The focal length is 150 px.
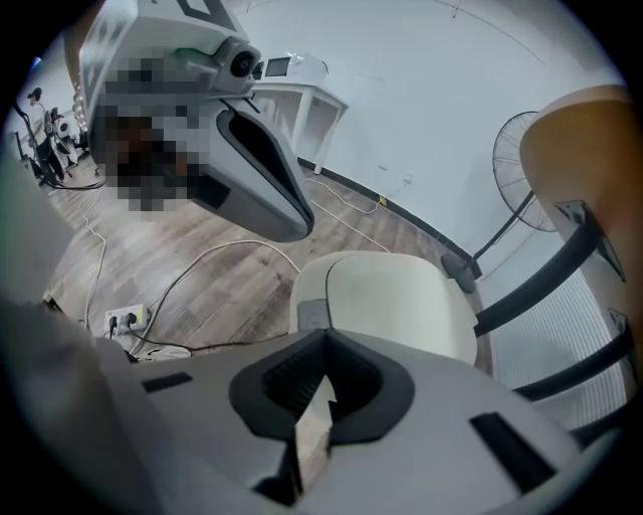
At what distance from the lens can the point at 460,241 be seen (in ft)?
4.197

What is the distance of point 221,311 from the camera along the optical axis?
1.539 feet

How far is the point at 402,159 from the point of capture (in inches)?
46.82

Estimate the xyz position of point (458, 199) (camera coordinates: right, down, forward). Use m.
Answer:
(1.272, -0.528, 1.107)

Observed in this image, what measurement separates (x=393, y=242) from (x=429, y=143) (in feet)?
3.212

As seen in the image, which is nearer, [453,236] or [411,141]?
[411,141]

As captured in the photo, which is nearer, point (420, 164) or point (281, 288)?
point (281, 288)

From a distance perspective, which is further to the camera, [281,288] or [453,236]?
[453,236]

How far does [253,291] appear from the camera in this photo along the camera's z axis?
1.829 feet

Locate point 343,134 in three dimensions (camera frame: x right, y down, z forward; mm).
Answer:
(200, -1226, 1295)

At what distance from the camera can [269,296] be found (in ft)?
1.855

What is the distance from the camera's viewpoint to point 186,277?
49.7cm

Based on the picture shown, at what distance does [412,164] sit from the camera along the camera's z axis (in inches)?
46.11

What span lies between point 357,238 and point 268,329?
2.428ft

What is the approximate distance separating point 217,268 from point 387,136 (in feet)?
5.407

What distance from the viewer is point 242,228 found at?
75.7 cm

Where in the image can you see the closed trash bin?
(392,302)

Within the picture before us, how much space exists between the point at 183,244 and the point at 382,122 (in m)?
1.756
